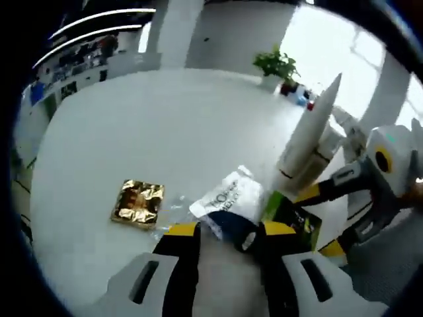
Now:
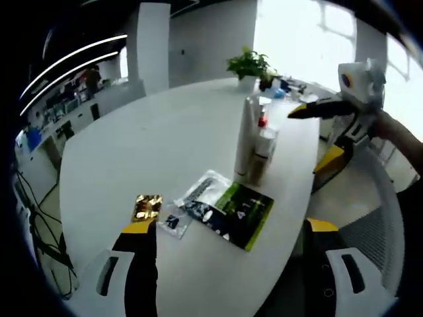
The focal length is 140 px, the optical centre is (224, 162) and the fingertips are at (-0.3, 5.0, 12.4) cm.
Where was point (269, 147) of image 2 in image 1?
[334, 148]
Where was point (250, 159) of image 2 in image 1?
[307, 158]
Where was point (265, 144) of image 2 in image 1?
[331, 144]
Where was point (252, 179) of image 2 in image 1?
[300, 184]
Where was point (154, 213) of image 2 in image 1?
[148, 215]
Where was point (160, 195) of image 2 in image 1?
[162, 186]
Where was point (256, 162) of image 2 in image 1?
[313, 163]
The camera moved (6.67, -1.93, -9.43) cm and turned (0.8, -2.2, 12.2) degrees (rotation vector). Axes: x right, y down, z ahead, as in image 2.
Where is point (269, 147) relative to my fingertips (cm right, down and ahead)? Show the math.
In image 1: (334, 148)
Lens distortion: too large to triangulate
Estimated depth ≈ 22.8 cm
Right of the camera ≈ 7.5 cm
Down from the camera ≈ -2.5 cm
From the fingertips = (right, down, depth) - fingertips = (7.5, -2.5, 22.8) - (-0.3, 5.0, 12.4) = (7.8, -7.5, 10.4) cm
Would the fingertips close on that exact spot? no
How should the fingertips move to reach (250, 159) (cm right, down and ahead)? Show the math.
In image 1: (307, 158)
Lens distortion: too large to triangulate
Estimated depth ≈ 25.0 cm
Right of the camera = (x - centre x) · depth / focal length = (250 - 224) · 25.0 / 140 = 4.6 cm
Down from the camera = (y - centre y) · depth / focal length = (159 - 162) · 25.0 / 140 = -0.5 cm
From the fingertips = (right, down, depth) - fingertips = (4.6, -0.5, 25.0) - (-0.3, 5.0, 12.4) = (4.9, -5.5, 12.6) cm
Would the fingertips close on that exact spot? no
